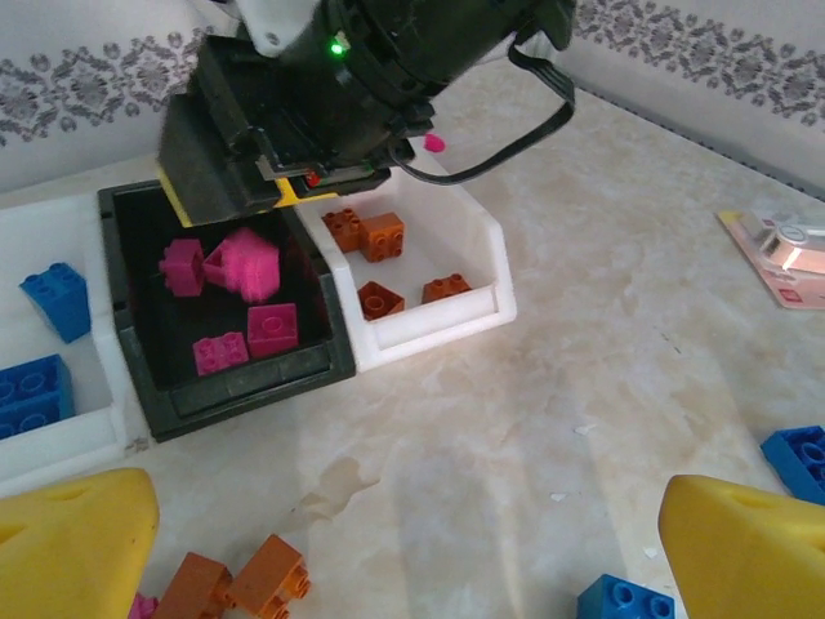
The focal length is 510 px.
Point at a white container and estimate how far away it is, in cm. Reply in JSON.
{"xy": [451, 235], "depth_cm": 39.0}
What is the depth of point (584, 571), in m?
0.267
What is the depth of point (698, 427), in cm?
33.3
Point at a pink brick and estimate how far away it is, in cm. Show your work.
Position in the image: (273, 323)
Endpoints: (248, 333), (297, 328)
Span in pixels = sqrt((297 - 248)^2 + (333 - 328)^2) = 49 px
Real span: about 3.2 cm
Depth = focal length * real span / span in pixels = 510 * 3.2 / 49 = 33.3 cm
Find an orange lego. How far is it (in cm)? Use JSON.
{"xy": [196, 593], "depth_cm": 22.3}
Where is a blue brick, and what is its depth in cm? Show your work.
Position in the image: (611, 599)
Endpoints: (579, 596), (668, 596)
Span in pixels = 668 - 579 = 89 px
Real span: about 4.2 cm
Depth = focal length * real span / span in pixels = 510 * 4.2 / 89 = 24.1 cm
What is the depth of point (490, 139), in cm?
59.1
